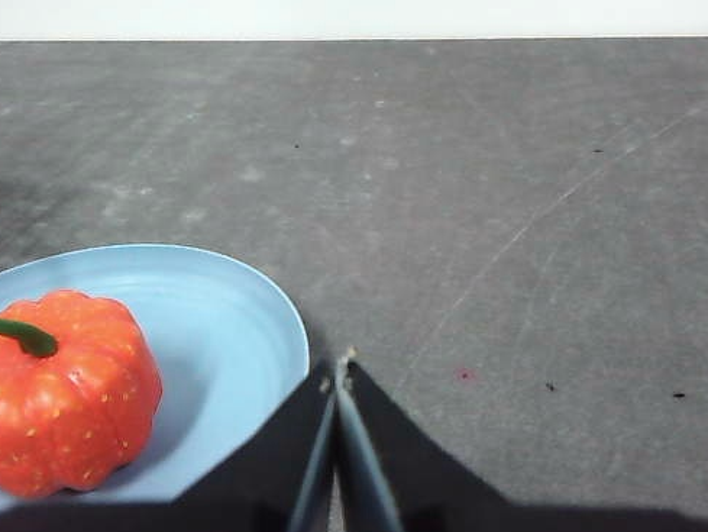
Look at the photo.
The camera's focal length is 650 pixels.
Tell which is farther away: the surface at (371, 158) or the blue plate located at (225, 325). the surface at (371, 158)
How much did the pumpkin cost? Can't tell from the photo
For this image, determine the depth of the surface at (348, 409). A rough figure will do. 11 cm
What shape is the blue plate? Round, with a curved edge
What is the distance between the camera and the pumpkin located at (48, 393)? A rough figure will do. 22 cm
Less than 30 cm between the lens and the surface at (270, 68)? no
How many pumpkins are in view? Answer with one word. One
